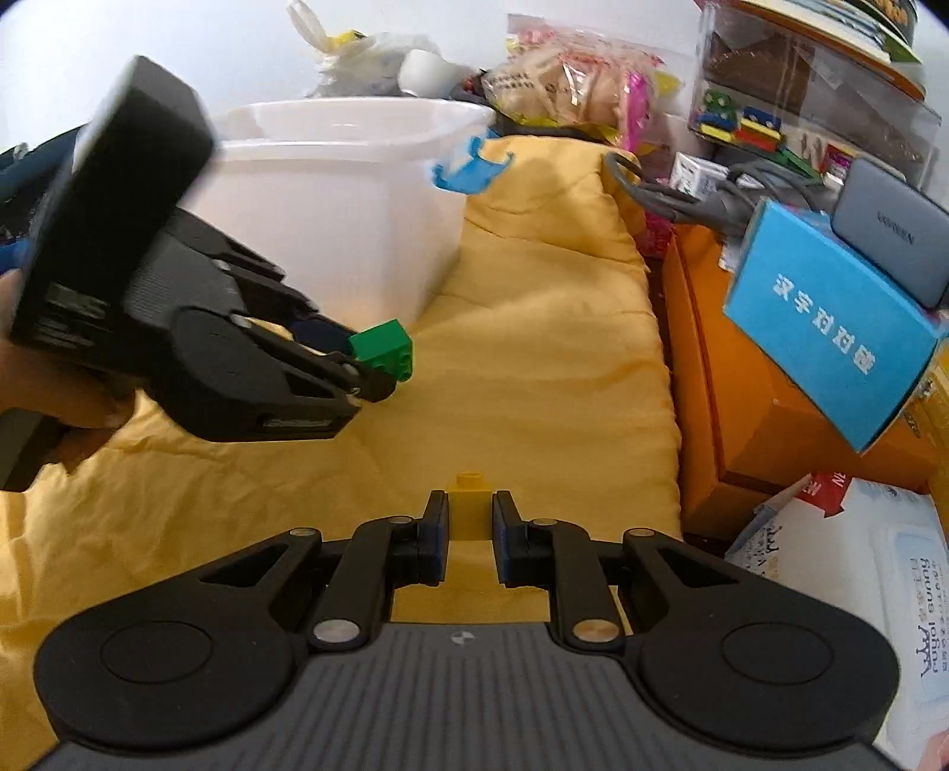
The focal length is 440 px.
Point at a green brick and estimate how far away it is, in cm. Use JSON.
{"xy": [384, 346], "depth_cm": 23.2}
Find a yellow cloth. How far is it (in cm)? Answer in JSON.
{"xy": [538, 386], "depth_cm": 26.9}
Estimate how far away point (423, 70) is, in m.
0.51
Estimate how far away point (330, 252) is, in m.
0.26
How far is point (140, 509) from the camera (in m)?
0.19
